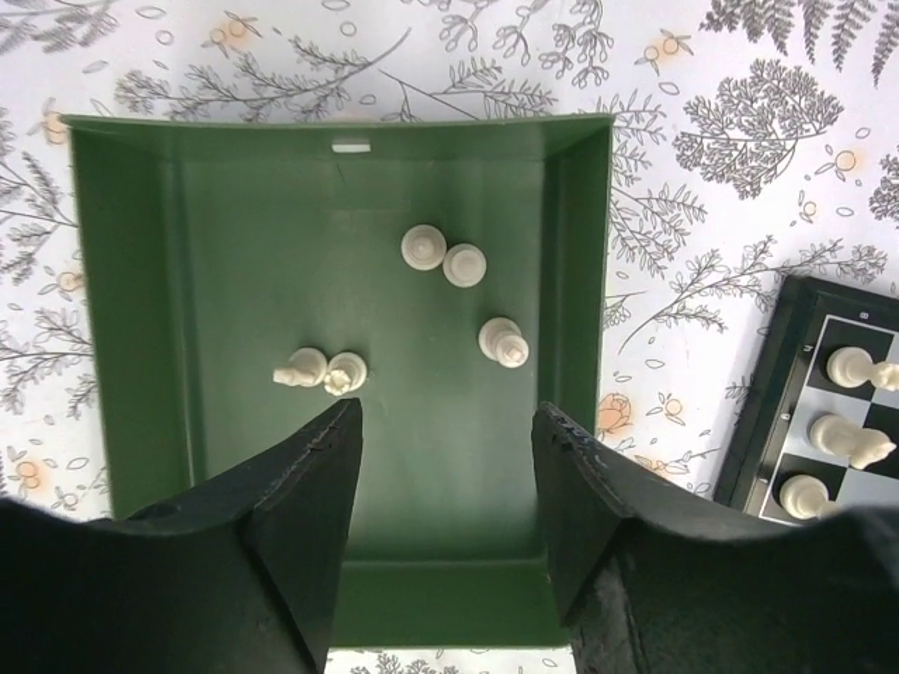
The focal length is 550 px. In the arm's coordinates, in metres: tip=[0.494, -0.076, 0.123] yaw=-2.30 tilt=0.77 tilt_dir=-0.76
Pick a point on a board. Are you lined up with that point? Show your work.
Board: pixel (822, 316)
Spot straight below the gripper: (440, 361)
Error right in the picture: about 0.168 m
Error up in the picture: about 0.024 m
Picture right, in the arm's axes = (cos(yaw), sin(yaw)) = (cos(-2.30), sin(-2.30)) = (-0.666, -0.746)
Picture up, in the arm's axes = (-sin(yaw), cos(yaw)) = (0.746, -0.666)
Move = error right * picture right + error up * picture up = 0.168 * (-0.666, -0.746) + 0.024 * (0.746, -0.666) = (-0.094, -0.141) m
New position = tip + move = (0.494, -0.076) + (-0.094, -0.141) = (0.400, -0.217) m
Length of the move = sqrt((-0.094)^2 + (-0.141)^2) = 0.169 m
Lined up (within 0.02 m)? 0.169 >= 0.02, so no
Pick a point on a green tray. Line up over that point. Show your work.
Green tray: pixel (242, 242)
Spot straight below the gripper: (440, 361)
Error right in the picture: about -0.090 m
Error up in the picture: about 0.054 m
Picture right, in the arm's axes = (cos(yaw), sin(yaw)) = (cos(-2.30), sin(-2.30)) = (-0.666, -0.746)
Picture up, in the arm's axes = (-sin(yaw), cos(yaw)) = (0.746, -0.666)
Move = error right * picture right + error up * picture up = -0.090 * (-0.666, -0.746) + 0.054 * (0.746, -0.666) = (0.100, 0.031) m
New position = tip + move = (0.494, -0.076) + (0.100, 0.031) = (0.594, -0.045) m
Length of the move = sqrt(0.100^2 + 0.031^2) = 0.105 m
Lined up before the move (within 0.02 m)? 0.105 >= 0.02, so no
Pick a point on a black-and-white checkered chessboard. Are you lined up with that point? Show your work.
Black-and-white checkered chessboard: pixel (873, 407)
Spot straight below the gripper: (440, 361)
Error right in the picture: about 0.195 m
Error up in the picture: about -0.017 m
Picture right, in the arm's axes = (cos(yaw), sin(yaw)) = (cos(-2.30), sin(-2.30)) = (-0.666, -0.746)
Picture up, in the arm's axes = (-sin(yaw), cos(yaw)) = (0.746, -0.666)
Move = error right * picture right + error up * picture up = 0.195 * (-0.666, -0.746) + (-0.017) * (0.746, -0.666) = (-0.143, -0.134) m
New position = tip + move = (0.494, -0.076) + (-0.143, -0.134) = (0.351, -0.210) m
Length of the move = sqrt((-0.143)^2 + (-0.134)^2) = 0.196 m
Lined up (within 0.02 m)? 0.196 >= 0.02, so no
